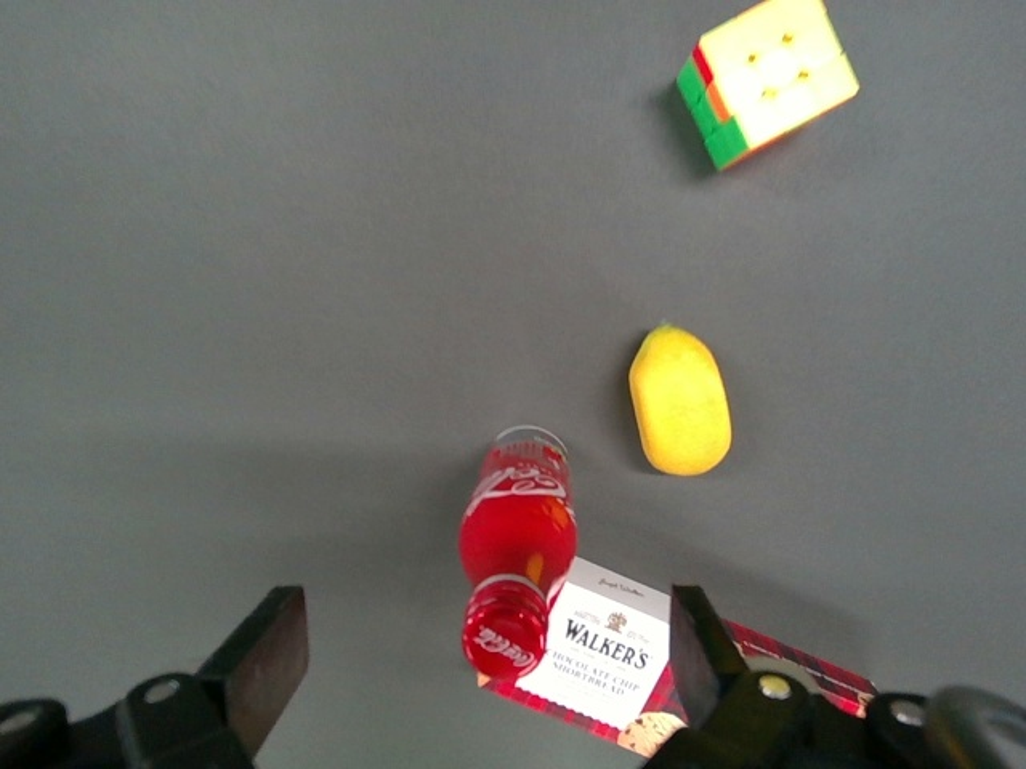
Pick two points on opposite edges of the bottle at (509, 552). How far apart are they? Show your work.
Actual size ≈ 4.7 cm
Opposite edges: (460, 552), (574, 552)
Size in the image = 574 − 460 = 114 px
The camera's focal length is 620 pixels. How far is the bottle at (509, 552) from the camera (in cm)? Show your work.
Depth = focal length × actual size ÷ size in the image = 620 × 4.7 ÷ 114 = 25.6 cm
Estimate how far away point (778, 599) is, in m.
0.39
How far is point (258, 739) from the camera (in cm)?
11.7
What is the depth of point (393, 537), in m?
0.39
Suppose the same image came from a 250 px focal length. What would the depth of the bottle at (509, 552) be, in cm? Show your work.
Depth = focal length × actual size ÷ size in the image = 250 × 4.7 ÷ 114 = 10.3 cm
